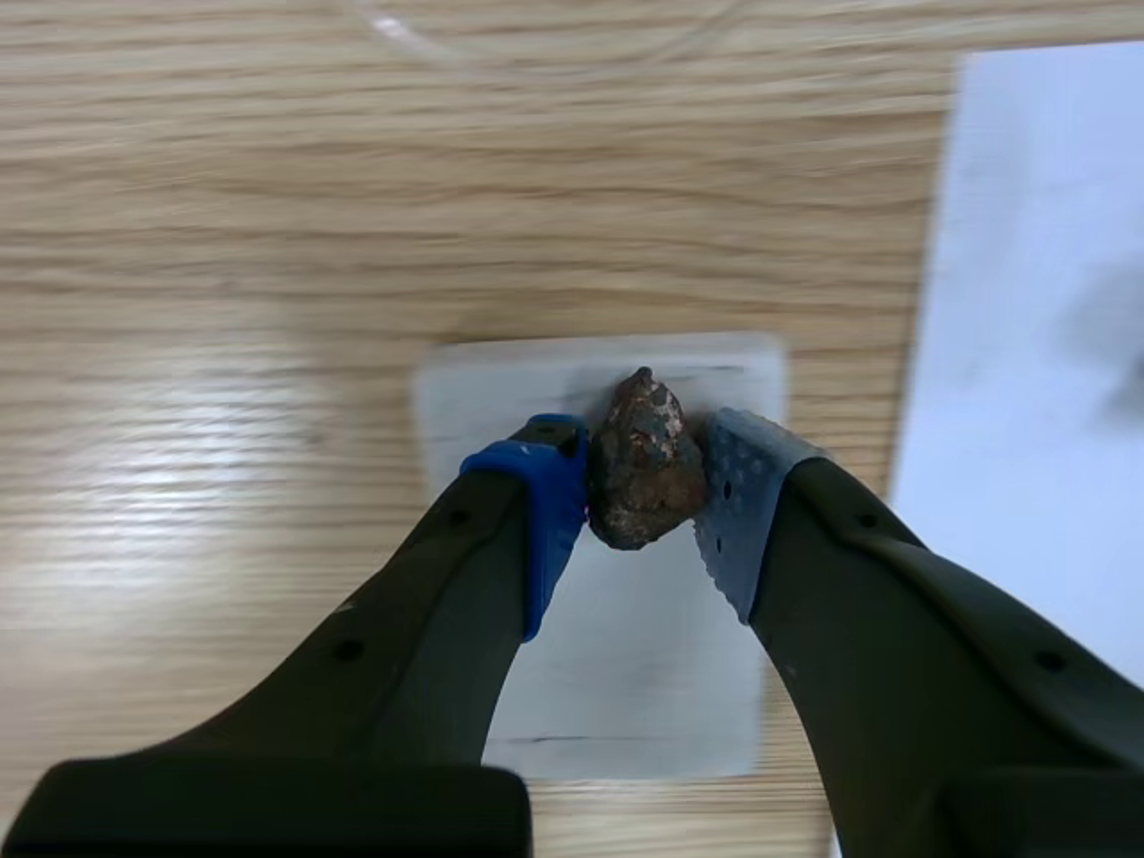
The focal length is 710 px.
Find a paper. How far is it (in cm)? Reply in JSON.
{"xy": [1057, 358], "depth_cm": 11.9}
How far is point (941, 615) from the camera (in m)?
0.076
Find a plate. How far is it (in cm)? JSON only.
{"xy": [617, 689], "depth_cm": 13.8}
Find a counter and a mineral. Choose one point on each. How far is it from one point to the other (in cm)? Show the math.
Counter: at (215, 358), depth ≈ 12.4 cm
Mineral: at (644, 458), depth ≈ 11.9 cm
Gap in the image plane ≈ 7.7 cm
Depth gap = 12.4 − 11.9 = 0.5 cm
Distance = √(gap in the image plane² + depth gap²) = √(7.7² + 0.5²) = 7.7 cm
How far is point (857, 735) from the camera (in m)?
0.092
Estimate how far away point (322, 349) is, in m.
0.123
